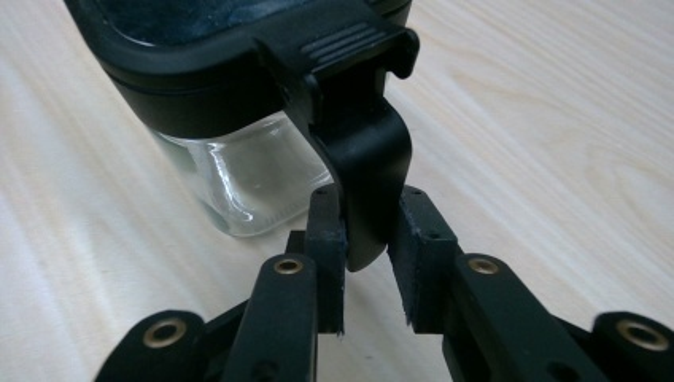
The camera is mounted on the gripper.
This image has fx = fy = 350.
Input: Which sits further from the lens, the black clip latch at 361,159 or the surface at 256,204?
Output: My answer is the surface at 256,204.
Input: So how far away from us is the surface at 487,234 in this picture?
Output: The camera is 14.4 centimetres from the surface at 487,234.
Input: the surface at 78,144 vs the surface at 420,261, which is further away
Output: That would be the surface at 78,144.
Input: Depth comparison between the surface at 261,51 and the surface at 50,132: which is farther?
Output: It would be the surface at 50,132.
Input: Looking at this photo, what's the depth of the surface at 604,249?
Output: The camera is 14.4 centimetres from the surface at 604,249.
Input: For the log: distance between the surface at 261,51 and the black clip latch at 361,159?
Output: Straight line: 3.0 centimetres.
